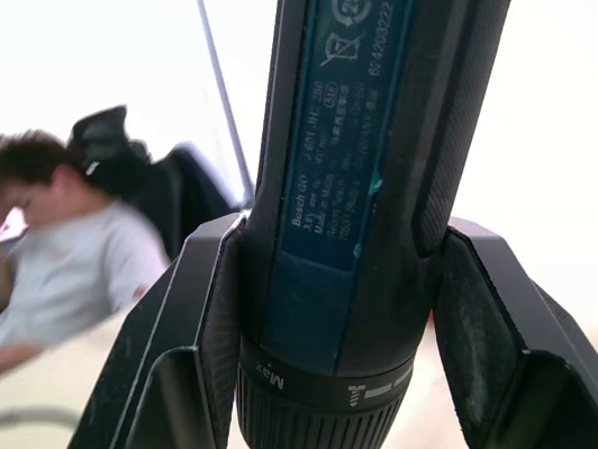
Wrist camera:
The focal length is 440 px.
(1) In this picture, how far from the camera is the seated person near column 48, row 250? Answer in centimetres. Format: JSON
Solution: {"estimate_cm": 99.4}
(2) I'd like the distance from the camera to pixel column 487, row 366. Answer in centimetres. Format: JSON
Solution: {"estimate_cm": 6.5}
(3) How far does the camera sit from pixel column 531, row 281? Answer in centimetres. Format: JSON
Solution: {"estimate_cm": 6.6}
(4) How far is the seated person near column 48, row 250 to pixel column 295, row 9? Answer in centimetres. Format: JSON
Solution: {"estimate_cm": 109.2}
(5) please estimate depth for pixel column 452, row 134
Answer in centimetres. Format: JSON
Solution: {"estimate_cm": 6.7}
